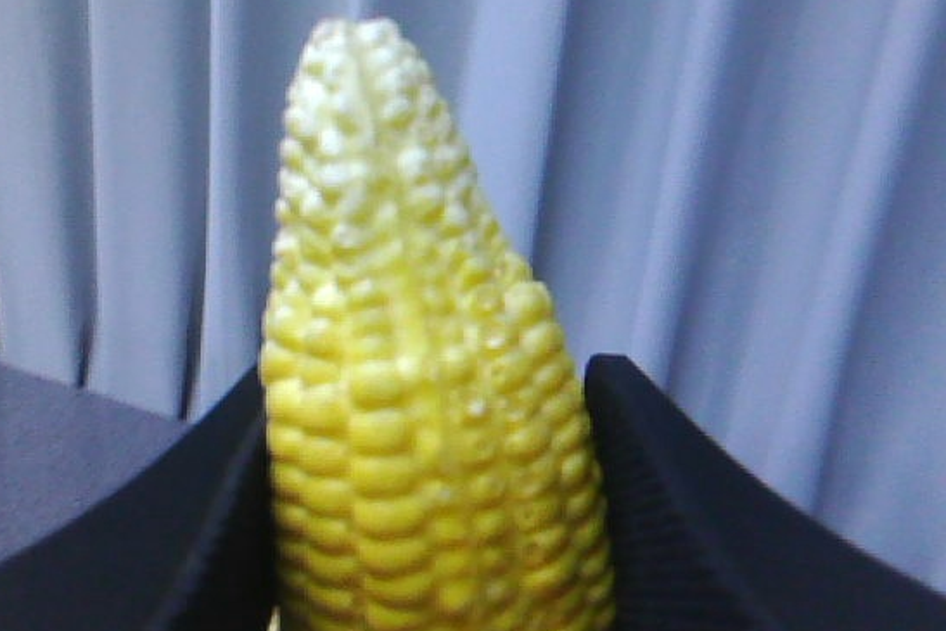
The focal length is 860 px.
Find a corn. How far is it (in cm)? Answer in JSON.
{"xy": [440, 500], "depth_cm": 7.9}
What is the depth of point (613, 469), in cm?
9.7
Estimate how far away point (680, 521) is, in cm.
7.6
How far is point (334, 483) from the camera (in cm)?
8.2
